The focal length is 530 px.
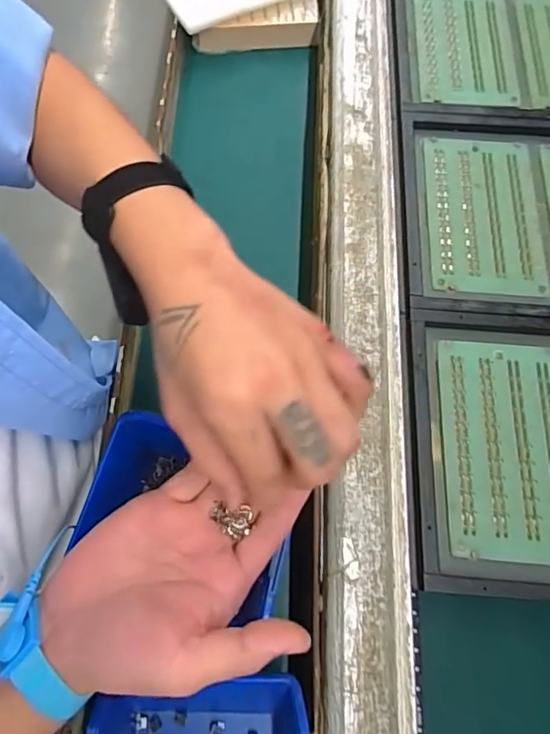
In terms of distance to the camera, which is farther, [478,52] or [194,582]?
[478,52]

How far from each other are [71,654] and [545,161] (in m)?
0.475

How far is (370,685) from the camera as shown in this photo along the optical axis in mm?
311

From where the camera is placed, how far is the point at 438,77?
455mm

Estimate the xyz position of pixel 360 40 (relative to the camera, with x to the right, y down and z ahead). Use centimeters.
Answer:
(7.6, -29.1, 45.3)

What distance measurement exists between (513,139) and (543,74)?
79 mm

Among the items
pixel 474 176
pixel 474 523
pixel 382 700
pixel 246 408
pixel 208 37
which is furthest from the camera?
pixel 208 37

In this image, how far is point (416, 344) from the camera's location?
14.75 inches

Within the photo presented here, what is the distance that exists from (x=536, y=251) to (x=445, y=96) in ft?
0.514

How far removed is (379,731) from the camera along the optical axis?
30.6cm

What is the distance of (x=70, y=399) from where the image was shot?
0.297 metres

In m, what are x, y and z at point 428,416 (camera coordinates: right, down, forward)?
(0.101, 0.032, 0.367)

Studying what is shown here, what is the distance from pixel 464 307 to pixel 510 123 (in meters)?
0.183

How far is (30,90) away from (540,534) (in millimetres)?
417

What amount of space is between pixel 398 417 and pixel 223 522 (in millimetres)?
135

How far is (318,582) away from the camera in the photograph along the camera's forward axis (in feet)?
1.097

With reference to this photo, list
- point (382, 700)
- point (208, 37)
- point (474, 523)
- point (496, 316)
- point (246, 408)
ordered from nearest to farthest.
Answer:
point (246, 408) → point (382, 700) → point (474, 523) → point (496, 316) → point (208, 37)

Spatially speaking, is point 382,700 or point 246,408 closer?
point 246,408

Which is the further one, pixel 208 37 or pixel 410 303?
pixel 208 37

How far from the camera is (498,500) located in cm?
35.3

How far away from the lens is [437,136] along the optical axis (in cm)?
43.6

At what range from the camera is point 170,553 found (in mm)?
299

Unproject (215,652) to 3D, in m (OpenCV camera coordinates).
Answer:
(-0.029, 0.131, 0.256)
